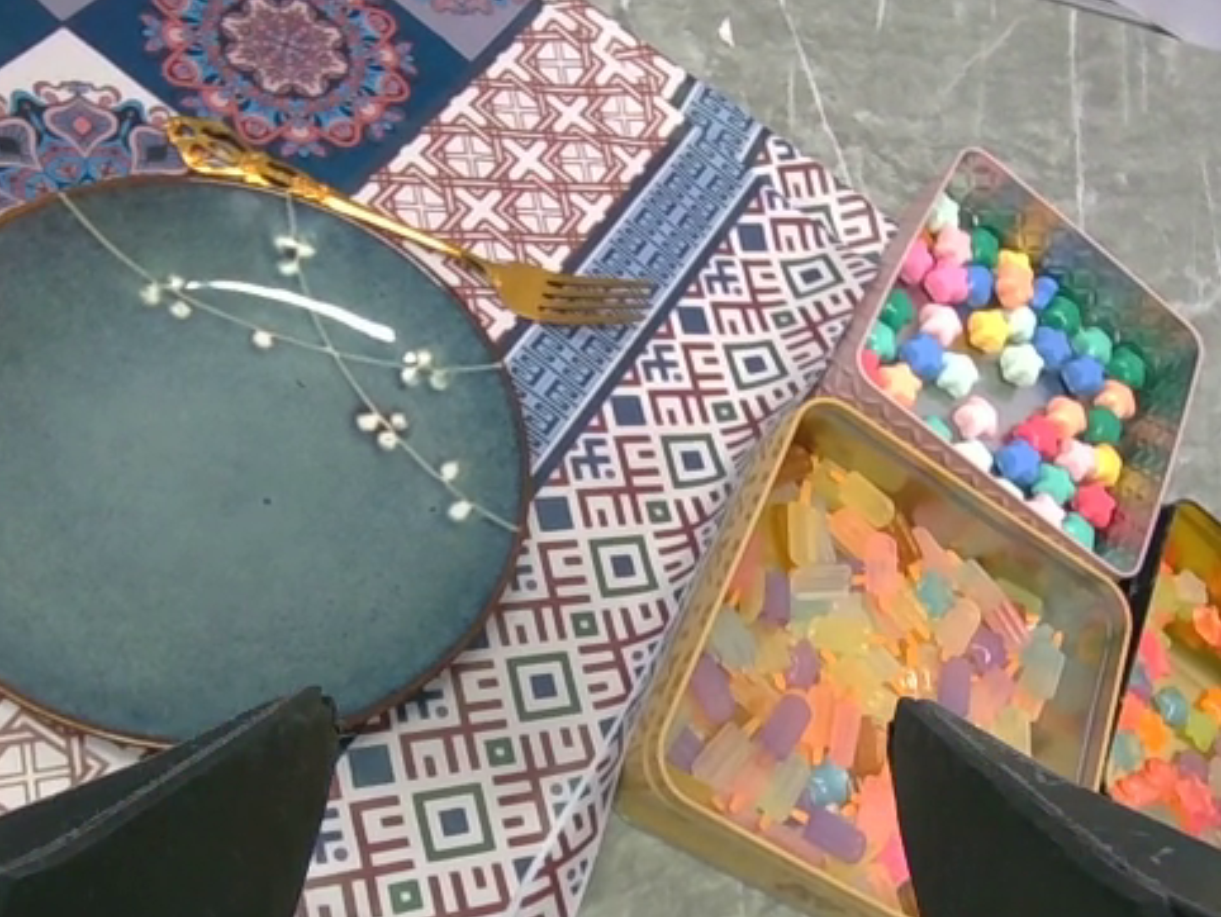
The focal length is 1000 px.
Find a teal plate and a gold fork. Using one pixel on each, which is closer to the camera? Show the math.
Teal plate: at (138, 510), depth ≈ 33.6 cm
Gold fork: at (538, 295), depth ≈ 42.7 cm
Depths: 33.6 < 42.7
Closer: teal plate
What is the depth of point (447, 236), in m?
0.421
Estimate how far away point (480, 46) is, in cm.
45.4
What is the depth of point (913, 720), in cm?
13.8
